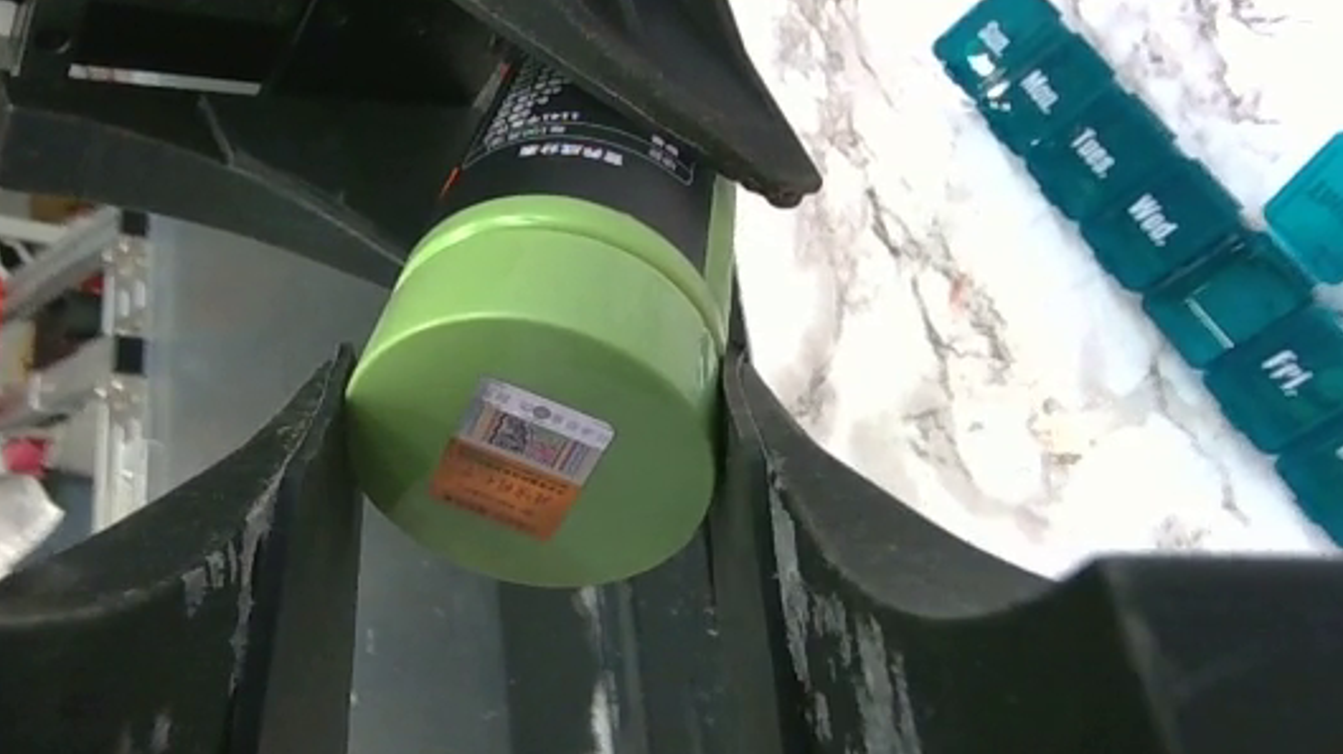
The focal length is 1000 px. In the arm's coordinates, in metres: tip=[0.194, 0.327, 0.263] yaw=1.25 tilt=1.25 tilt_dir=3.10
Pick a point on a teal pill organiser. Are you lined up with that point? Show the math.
Teal pill organiser: at (1191, 222)
Spot straight below the gripper: (1048, 462)
Gap right in the image ≈ 0.057 m
Gap up in the image ≈ 0.065 m
Image right, in the arm's axes = (cos(yaw), sin(yaw)) = (cos(1.25), sin(1.25)) = (0.315, 0.949)
Image up, in the arm's axes = (-sin(yaw), cos(yaw)) = (-0.949, 0.315)
Move = gap right × image right + gap up × image up = 0.057 × (0.315, 0.949) + 0.065 × (-0.949, 0.315) = (-0.044, 0.075) m
New position = tip + move = (0.194, 0.327) + (-0.044, 0.075) = (0.150, 0.402) m
Length of the move = √((-0.044)² + 0.075²) = 0.087 m
Lined up (within 0.02 m)? 0.087 ≥ 0.02, so no
